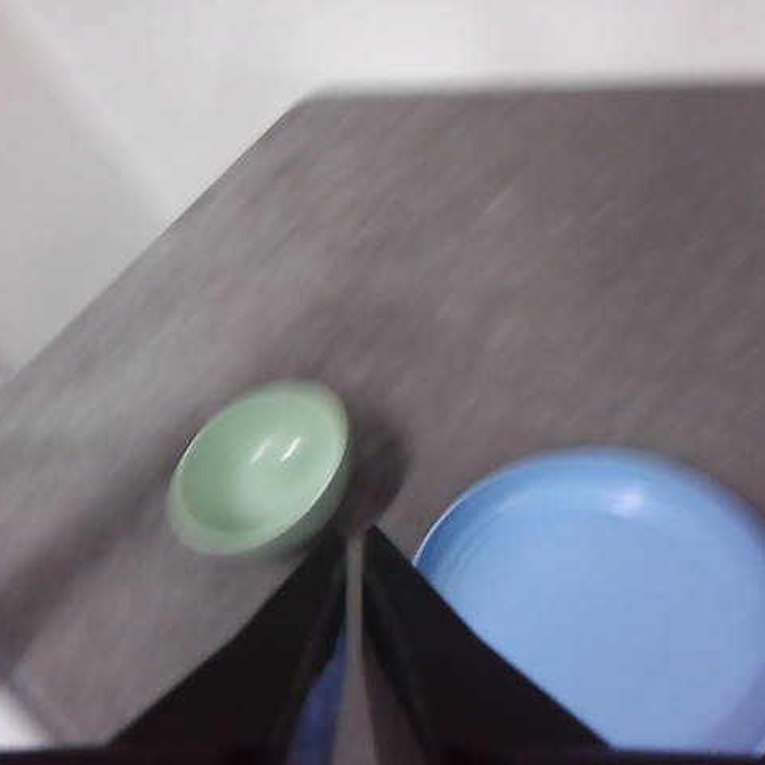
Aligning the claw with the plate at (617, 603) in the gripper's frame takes 14.8 centimetres right and 18.9 centimetres down.
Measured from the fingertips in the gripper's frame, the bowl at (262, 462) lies 7.0 centimetres left, 19.4 centimetres down and 40.0 centimetres forward.
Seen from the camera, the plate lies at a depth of 40.1 centimetres.
